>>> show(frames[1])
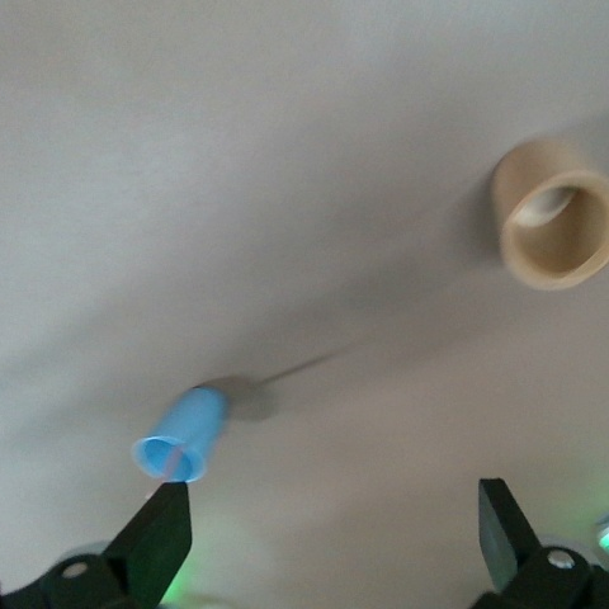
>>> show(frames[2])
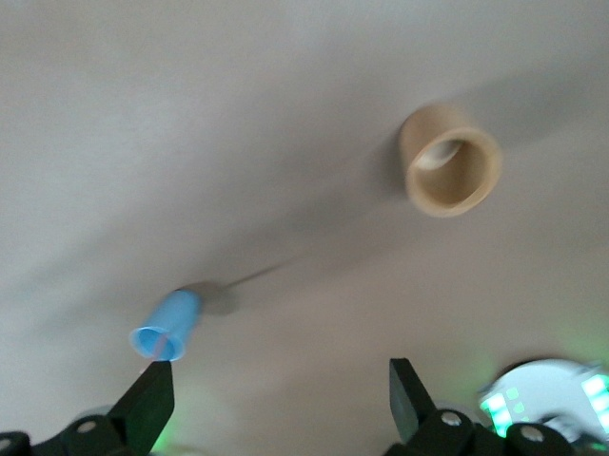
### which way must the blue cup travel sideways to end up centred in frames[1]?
right

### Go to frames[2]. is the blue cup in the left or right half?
left

